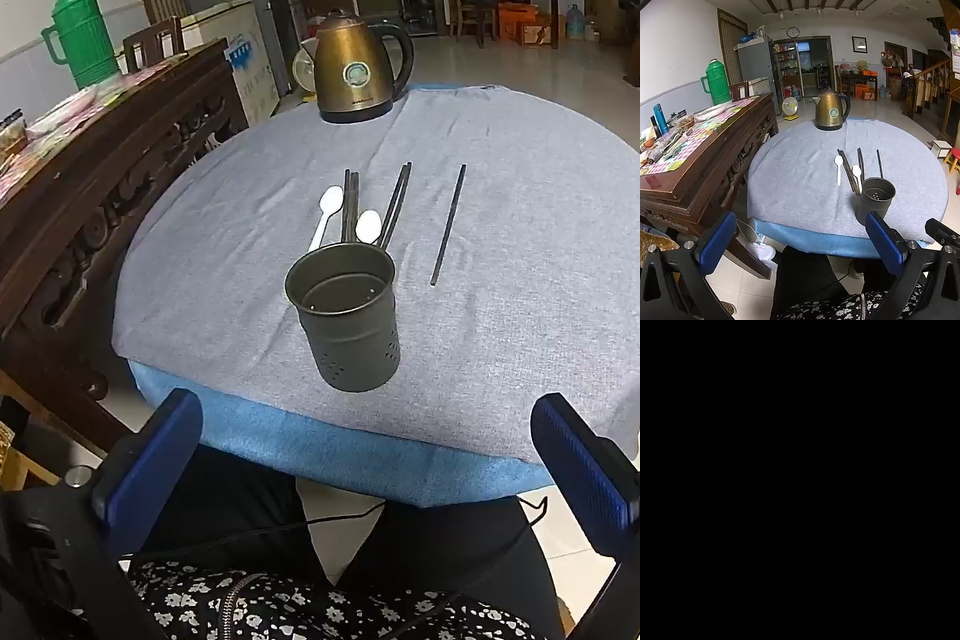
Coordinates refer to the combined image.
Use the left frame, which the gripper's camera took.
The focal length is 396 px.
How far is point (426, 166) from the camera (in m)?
0.573
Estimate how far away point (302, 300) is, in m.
0.298
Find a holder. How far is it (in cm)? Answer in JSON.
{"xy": [345, 316], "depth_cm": 26.4}
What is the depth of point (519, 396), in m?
0.298
